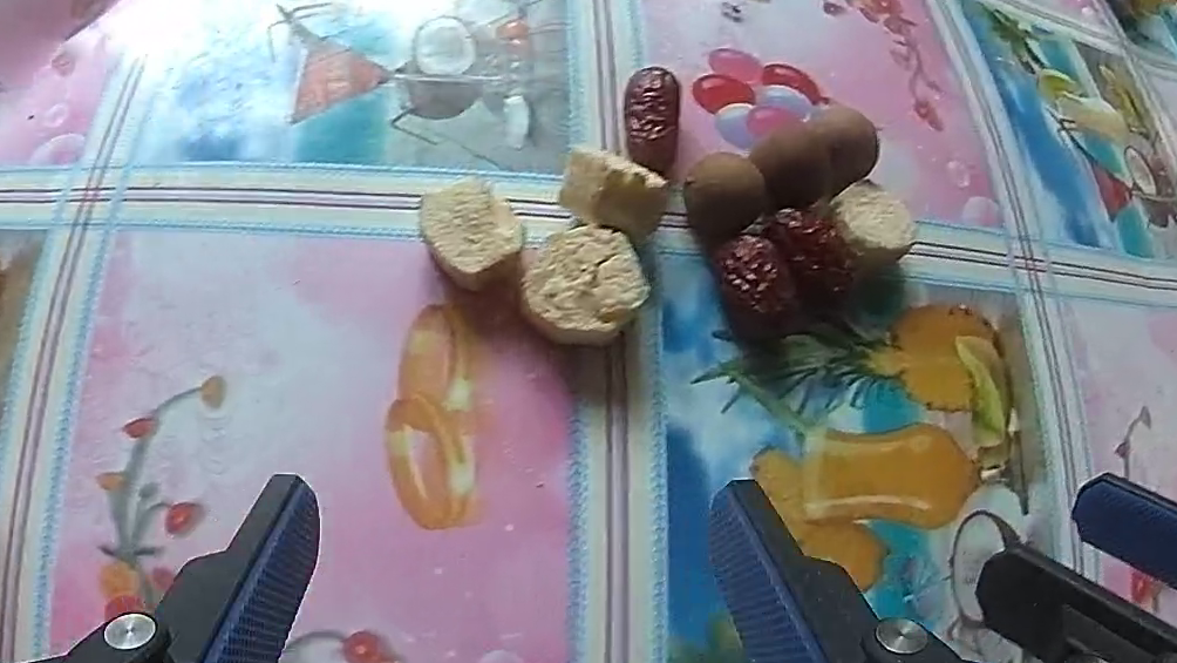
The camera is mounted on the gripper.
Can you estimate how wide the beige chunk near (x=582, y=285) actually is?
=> about 3.0 centimeters
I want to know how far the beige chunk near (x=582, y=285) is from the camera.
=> about 16.6 centimeters
